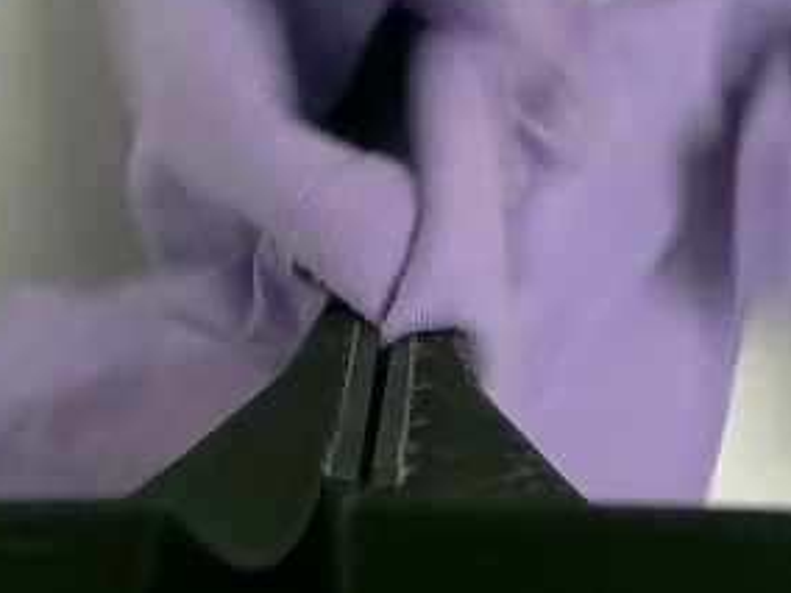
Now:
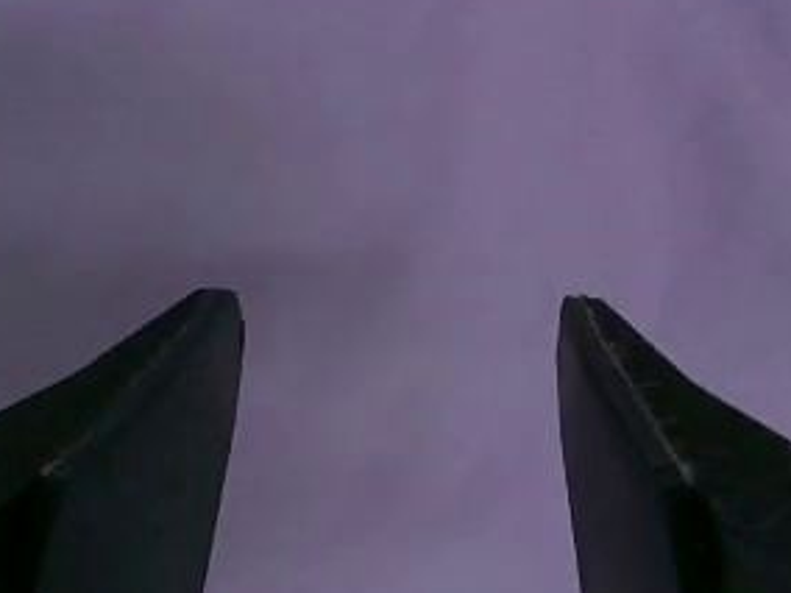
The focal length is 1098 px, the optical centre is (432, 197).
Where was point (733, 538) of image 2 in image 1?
on the gripper
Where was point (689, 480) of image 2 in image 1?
on the gripper
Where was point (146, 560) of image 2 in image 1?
on the gripper
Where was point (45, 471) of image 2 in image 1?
on the gripper
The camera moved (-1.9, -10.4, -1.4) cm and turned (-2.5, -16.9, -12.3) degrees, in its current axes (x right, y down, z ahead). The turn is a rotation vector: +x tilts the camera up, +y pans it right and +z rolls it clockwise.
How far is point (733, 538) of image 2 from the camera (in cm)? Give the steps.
Same point in image 1: it moves with the camera, so can't triangulate
Depth ~ 6.6 cm
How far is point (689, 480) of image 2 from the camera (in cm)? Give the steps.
Same point in image 1: it moves with the camera, so can't triangulate
Depth ~ 8.2 cm
